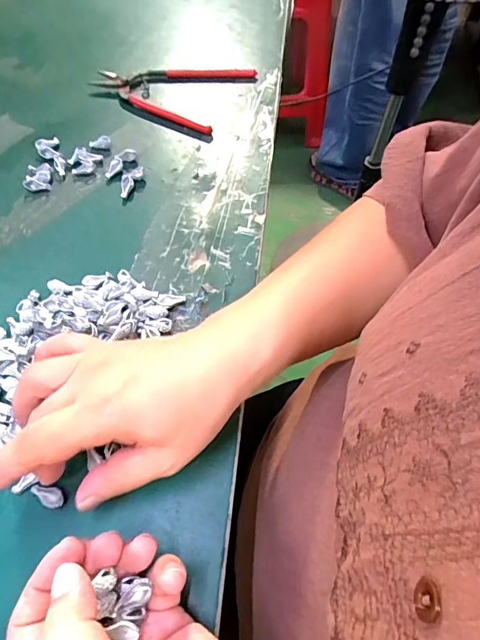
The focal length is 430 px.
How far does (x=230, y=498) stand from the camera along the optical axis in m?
0.25

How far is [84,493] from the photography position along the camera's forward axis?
224 millimetres

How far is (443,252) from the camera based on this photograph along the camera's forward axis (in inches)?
8.37

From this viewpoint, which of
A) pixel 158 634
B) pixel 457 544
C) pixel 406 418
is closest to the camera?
pixel 457 544

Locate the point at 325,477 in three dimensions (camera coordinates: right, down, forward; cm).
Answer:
(5.0, 9.3, 25.1)

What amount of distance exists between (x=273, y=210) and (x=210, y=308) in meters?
1.05

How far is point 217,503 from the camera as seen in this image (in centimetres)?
24.8

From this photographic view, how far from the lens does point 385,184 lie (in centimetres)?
28.1

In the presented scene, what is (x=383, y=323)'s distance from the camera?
0.22 m

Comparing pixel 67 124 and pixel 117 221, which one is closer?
pixel 117 221

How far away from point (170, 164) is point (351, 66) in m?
0.93

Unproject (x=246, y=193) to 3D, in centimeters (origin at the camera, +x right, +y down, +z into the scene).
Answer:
(0.6, -11.1, 37.6)

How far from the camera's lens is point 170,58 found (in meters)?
0.49

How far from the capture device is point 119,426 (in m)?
0.20

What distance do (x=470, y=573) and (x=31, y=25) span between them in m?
0.66

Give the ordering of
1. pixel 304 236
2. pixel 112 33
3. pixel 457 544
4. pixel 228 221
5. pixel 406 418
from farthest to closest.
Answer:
pixel 304 236 > pixel 112 33 > pixel 228 221 > pixel 406 418 > pixel 457 544

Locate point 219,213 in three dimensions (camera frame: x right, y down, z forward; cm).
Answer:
(-1.7, -9.0, 36.1)

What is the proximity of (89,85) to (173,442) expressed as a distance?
0.41 meters

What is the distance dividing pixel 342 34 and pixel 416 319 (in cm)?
104.0

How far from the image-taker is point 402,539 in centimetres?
15.9

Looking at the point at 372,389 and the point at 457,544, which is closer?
the point at 457,544

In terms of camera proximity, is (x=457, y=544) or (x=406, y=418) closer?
(x=457, y=544)

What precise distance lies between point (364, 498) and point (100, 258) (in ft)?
0.83
